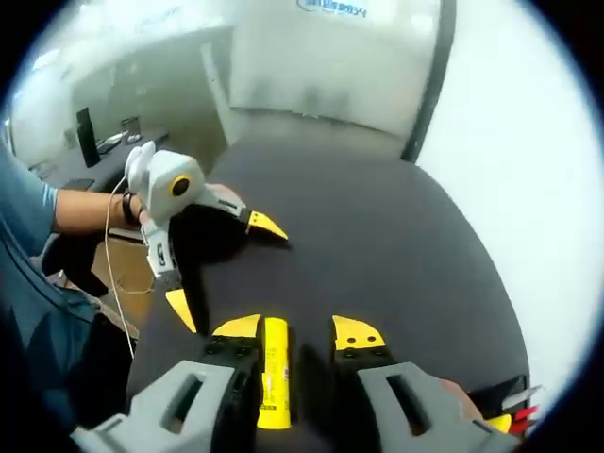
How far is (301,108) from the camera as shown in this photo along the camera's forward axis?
64.1 centimetres

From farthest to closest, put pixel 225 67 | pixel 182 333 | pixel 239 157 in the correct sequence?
1. pixel 225 67
2. pixel 239 157
3. pixel 182 333

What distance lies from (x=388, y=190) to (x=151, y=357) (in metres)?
0.551

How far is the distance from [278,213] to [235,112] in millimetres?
565

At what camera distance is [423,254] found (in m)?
0.311

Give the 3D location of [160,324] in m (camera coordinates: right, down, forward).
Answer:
(-0.152, 0.108, 0.162)

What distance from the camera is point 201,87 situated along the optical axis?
0.545m

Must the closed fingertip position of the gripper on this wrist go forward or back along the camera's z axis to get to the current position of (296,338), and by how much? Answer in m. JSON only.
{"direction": "forward", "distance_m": 0.059}

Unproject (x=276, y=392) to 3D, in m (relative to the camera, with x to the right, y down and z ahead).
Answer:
(-0.019, 0.140, 0.125)

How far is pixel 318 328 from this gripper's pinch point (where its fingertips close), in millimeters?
91

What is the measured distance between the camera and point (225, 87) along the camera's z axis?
22.47 inches

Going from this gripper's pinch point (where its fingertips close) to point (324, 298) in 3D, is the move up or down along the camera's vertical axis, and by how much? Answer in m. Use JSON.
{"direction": "down", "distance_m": 0.031}

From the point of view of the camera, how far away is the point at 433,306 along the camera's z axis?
233mm

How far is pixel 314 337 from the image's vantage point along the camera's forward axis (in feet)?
0.624

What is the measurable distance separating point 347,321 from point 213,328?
0.149 m

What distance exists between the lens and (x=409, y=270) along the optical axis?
0.280 metres

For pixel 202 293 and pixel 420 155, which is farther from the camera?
pixel 420 155

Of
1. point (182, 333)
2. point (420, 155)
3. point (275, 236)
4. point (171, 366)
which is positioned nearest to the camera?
point (171, 366)

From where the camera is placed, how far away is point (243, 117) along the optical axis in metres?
0.666

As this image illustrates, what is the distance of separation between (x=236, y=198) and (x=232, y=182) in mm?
137

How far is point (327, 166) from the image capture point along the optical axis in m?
0.494

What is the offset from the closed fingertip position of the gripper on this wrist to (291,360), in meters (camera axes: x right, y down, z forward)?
(-0.020, 0.078, 0.040)

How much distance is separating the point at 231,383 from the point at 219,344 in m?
0.026

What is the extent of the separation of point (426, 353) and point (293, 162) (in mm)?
474

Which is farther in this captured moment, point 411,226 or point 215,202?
point 411,226

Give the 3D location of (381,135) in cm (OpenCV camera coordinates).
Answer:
(33.0, -36.6, 69.9)
